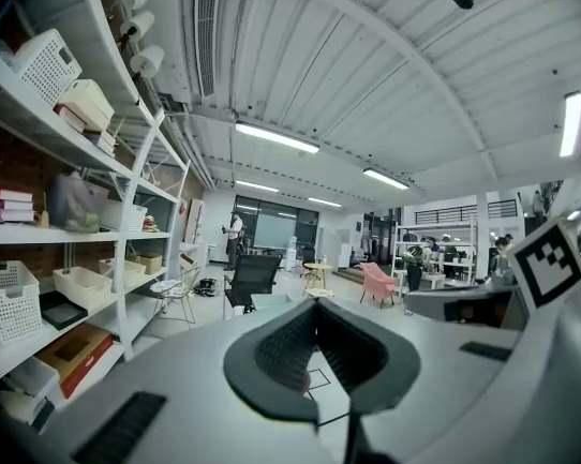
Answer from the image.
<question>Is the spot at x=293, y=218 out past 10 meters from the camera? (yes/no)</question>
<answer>No</answer>
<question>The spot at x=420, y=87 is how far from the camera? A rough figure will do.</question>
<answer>1.0 meters</answer>
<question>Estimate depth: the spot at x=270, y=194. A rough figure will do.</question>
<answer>5.3 meters</answer>
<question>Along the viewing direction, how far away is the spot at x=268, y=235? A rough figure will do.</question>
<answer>5.4 meters</answer>
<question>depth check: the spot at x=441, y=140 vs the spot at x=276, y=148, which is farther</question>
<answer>The spot at x=276, y=148</answer>
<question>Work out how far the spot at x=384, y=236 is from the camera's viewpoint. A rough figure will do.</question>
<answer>5.0 meters</answer>
